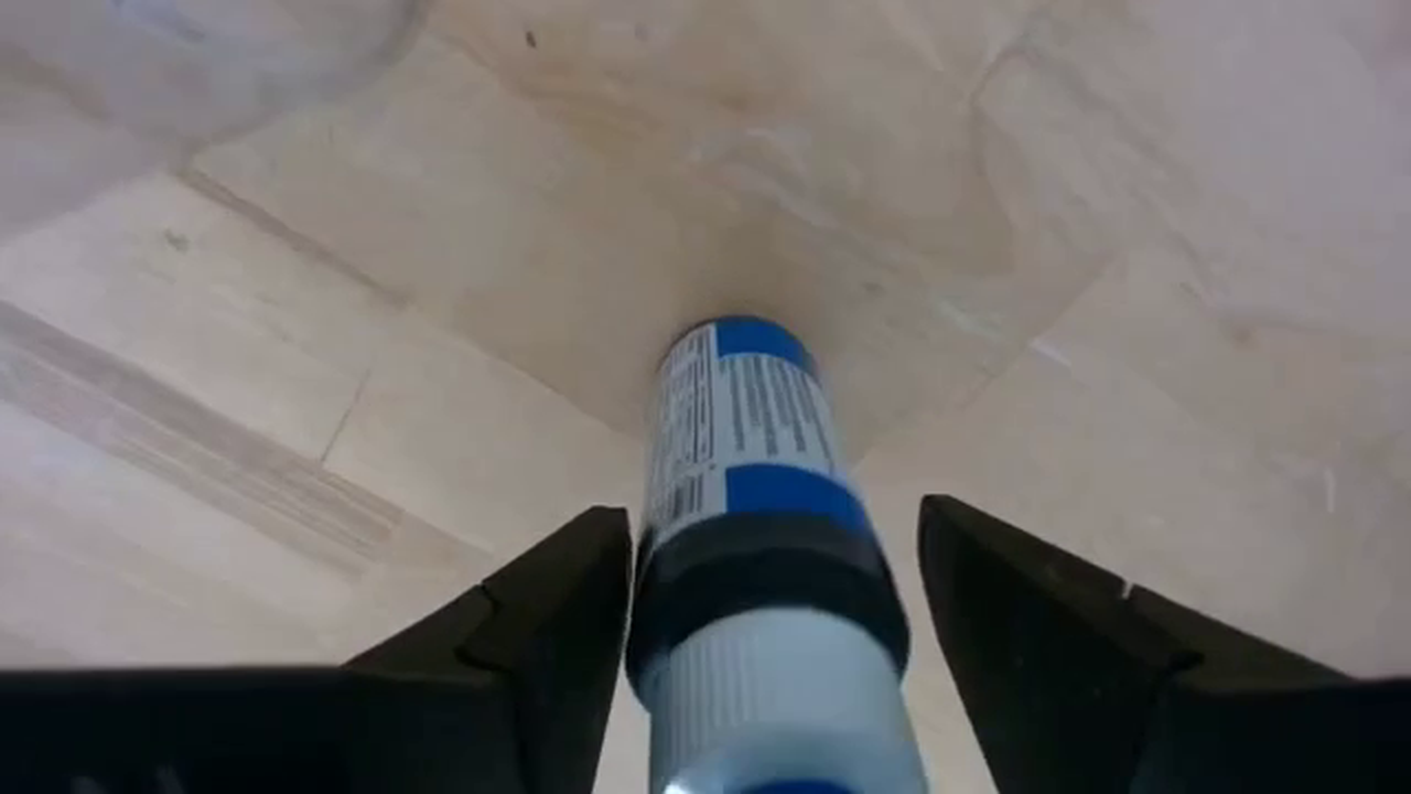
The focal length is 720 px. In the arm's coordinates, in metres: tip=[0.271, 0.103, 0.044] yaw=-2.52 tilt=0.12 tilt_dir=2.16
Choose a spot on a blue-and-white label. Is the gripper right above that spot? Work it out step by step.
Blue-and-white label: pixel (750, 477)
Where the gripper would land: (757, 380)
Error right in the image ≈ -0.005 m
Error up in the image ≈ 0.018 m, after correcting for the viewing angle (in raw pixels, the point is below the landing spot)
Image right, in the arm's axes = (cos(yaw), sin(yaw)) = (cos(-2.52), sin(-2.52)) = (-0.813, -0.582)
Image up, in the arm's axes = (-sin(yaw), cos(yaw)) = (0.582, -0.813)
Move = error right · image right + error up · image up = -0.005 · (-0.813, -0.582) + 0.018 · (0.582, -0.813) = (0.015, -0.012) m
Target = tip + move = (0.271, 0.103) + (0.015, -0.012) = (0.286, 0.091) m
Length of the move = √(0.015² + (-0.012)²) = 0.019 m
Lined up (within 0.02 m)? 0.019 < 0.02, so yes
